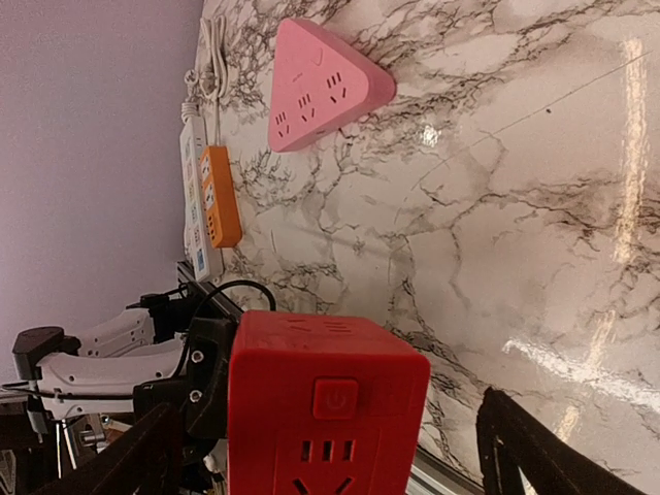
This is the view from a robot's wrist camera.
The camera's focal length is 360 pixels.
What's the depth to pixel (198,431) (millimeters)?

About 169 mm from the camera.

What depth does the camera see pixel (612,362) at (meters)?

The camera is 0.140 m from pixel (612,362).

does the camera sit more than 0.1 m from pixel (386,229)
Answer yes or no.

Yes

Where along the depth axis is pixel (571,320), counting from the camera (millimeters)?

I'd say 161 mm.

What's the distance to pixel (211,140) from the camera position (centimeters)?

It's about 58.7 cm away.

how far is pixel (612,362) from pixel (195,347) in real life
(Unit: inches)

That's roughly 9.2 in.

